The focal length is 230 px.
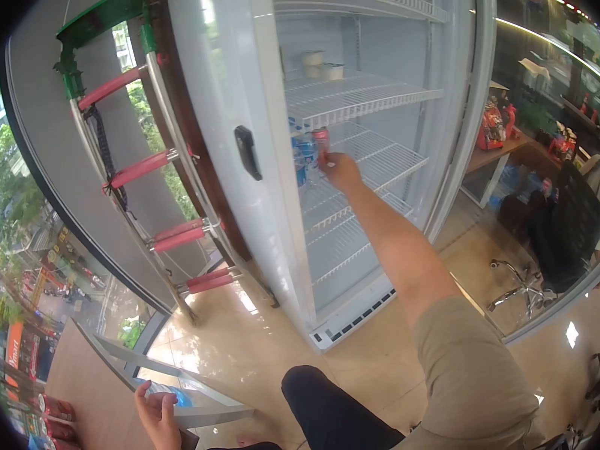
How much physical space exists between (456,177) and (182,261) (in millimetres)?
1398

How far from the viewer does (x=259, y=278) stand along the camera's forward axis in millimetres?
1195

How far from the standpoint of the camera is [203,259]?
49.30 inches

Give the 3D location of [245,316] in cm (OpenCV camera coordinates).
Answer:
(-30.5, 51.0, 118.6)

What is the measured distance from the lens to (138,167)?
1.934ft

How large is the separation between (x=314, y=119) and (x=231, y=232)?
0.921 m

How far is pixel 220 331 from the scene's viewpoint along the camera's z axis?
115.6 centimetres

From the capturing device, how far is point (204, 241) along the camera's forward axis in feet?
5.174

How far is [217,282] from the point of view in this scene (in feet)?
3.257

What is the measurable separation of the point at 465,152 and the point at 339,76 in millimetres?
429

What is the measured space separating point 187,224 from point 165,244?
0.387 ft

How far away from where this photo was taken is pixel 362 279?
863 millimetres

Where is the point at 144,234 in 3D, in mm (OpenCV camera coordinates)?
(-623, 36, 770)

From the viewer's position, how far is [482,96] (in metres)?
0.382

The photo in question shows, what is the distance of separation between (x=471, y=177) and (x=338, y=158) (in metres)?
1.438

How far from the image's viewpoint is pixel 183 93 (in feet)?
2.158

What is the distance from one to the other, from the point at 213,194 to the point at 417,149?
2.756 feet

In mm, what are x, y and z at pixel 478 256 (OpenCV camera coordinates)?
(1180, 208, 1183)
